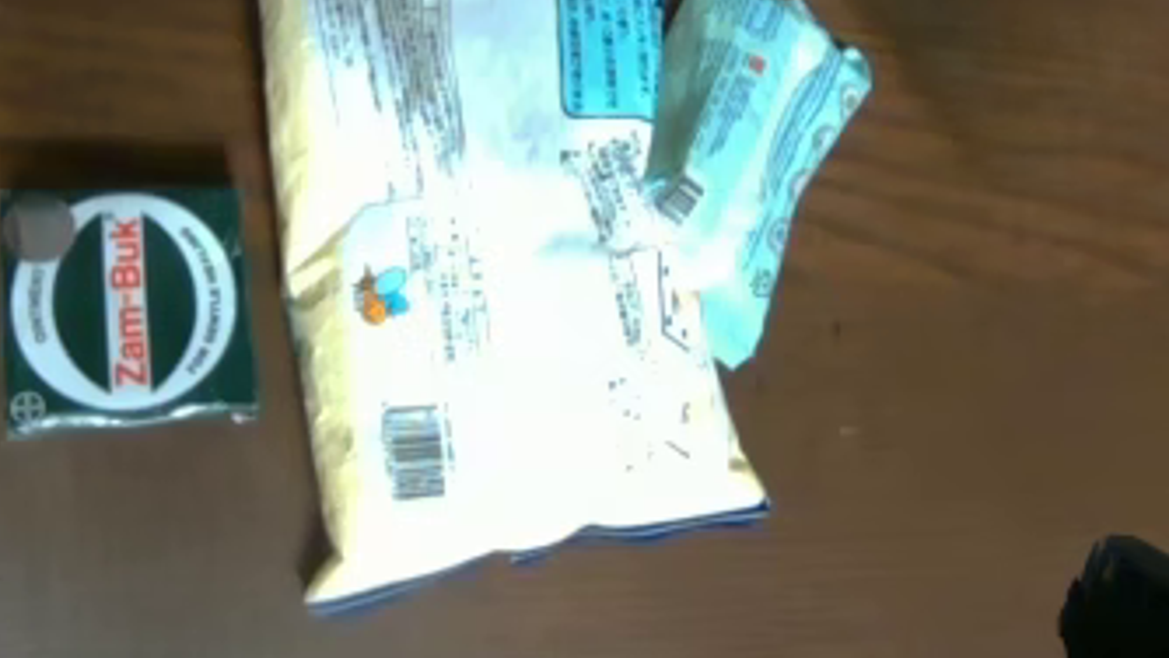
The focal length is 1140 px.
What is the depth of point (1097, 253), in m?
0.443
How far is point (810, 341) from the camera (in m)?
0.391
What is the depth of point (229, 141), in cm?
33.3
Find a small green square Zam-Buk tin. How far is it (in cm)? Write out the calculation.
Location: (127, 260)
Edges: (4, 314), (241, 297)
Size in pixels = √((241 - 4)² + (314 - 297)²) = 238 px
Real size ≈ 5.8 cm
Depth = focal length · real size / size in pixels = 1140 · 5.8 / 238 = 27.8 cm
